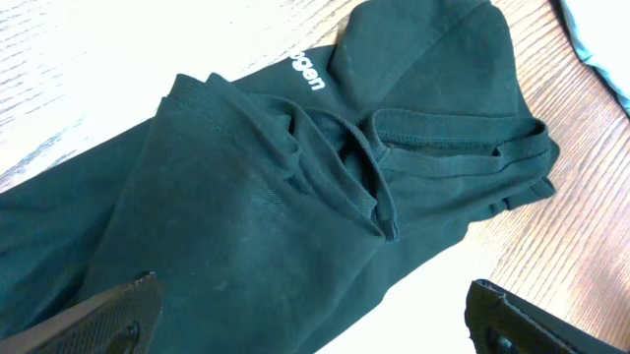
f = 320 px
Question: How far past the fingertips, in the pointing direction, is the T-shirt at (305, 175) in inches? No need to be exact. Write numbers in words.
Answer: Four inches.

